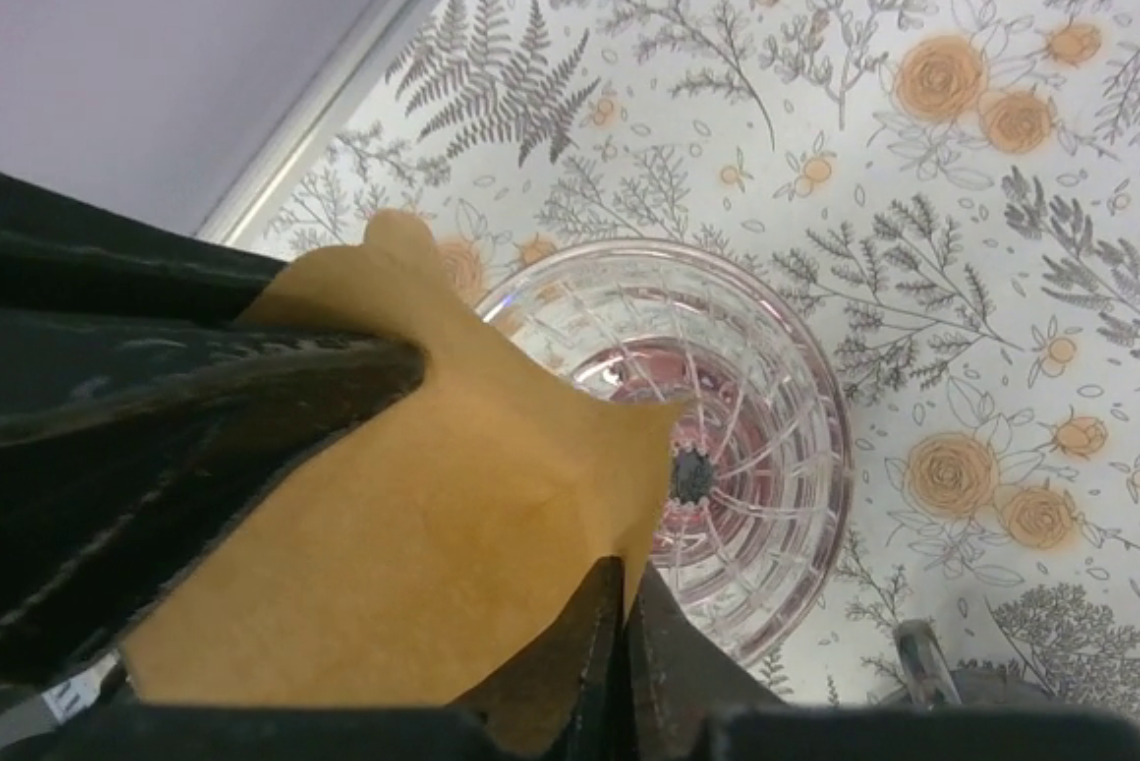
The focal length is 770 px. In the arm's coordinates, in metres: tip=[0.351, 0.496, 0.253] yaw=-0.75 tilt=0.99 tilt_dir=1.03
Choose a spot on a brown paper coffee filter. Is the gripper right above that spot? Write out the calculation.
Brown paper coffee filter: pixel (435, 537)
Going straight down, the gripper lands at: (775, 554)
Error right in the image ≈ -0.033 m
Error up in the image ≈ 0.008 m
Image right, in the arm's axes = (cos(yaw), sin(yaw)) = (cos(-0.75), sin(-0.75)) = (0.732, -0.682)
Image up, in the arm's axes = (-sin(yaw), cos(yaw)) = (0.682, 0.732)
Move = error right × image right + error up × image up = -0.033 × (0.732, -0.682) + 0.008 × (0.682, 0.732) = (-0.019, 0.028) m
Target = tip + move = (0.351, 0.496) + (-0.019, 0.028) = (0.332, 0.524) m
Length of the move = √((-0.019)² + 0.028²) = 0.034 m
Lined up (within 0.02 m)? 0.034 ≥ 0.02, so no
